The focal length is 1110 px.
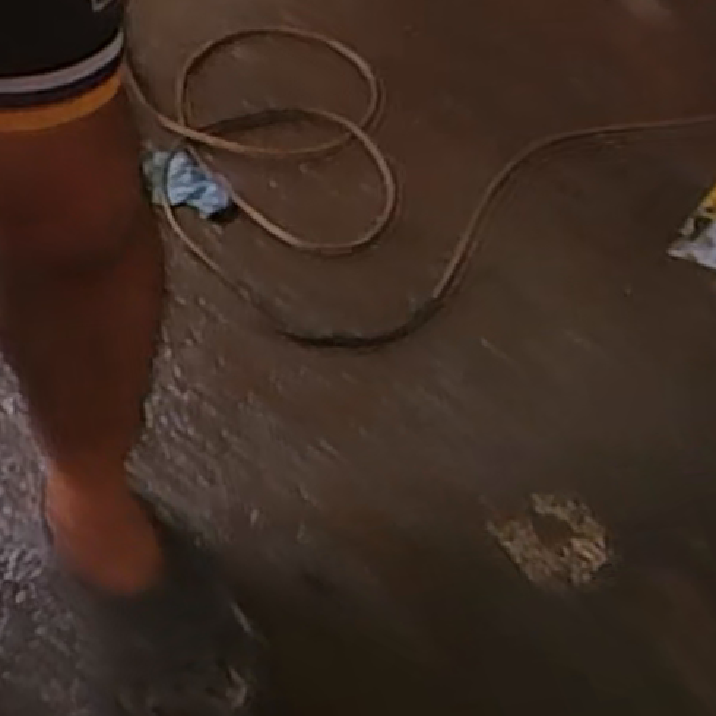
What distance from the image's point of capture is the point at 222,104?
1203 millimetres

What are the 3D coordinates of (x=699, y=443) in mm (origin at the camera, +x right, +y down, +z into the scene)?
(310, 77, 1010)

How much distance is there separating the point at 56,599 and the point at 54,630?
0.081 ft

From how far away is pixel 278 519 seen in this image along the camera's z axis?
0.975m

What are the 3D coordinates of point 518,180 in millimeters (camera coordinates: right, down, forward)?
(169, -187, 1158)

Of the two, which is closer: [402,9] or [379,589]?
[379,589]

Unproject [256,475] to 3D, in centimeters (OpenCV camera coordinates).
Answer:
(-8.9, 10.3, 99.2)

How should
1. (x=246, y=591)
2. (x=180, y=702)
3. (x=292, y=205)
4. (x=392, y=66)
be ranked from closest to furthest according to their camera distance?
(x=180, y=702) < (x=246, y=591) < (x=292, y=205) < (x=392, y=66)

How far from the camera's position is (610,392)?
1.064 meters

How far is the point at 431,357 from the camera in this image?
3.443ft

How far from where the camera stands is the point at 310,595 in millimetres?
950

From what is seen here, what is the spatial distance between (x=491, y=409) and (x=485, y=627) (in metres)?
0.195

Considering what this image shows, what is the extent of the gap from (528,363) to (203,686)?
425 mm

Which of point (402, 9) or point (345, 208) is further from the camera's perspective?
point (402, 9)

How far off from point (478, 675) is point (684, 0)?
0.808 meters

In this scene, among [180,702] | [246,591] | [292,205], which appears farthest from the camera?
[292,205]

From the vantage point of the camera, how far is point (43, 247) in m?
0.551

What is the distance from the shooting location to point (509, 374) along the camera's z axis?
1.052m

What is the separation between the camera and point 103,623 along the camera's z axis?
85.0cm

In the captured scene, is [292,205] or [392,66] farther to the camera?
[392,66]

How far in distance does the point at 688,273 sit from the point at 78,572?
65.7 cm

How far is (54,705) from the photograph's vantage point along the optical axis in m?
0.901

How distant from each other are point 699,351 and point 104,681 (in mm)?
604
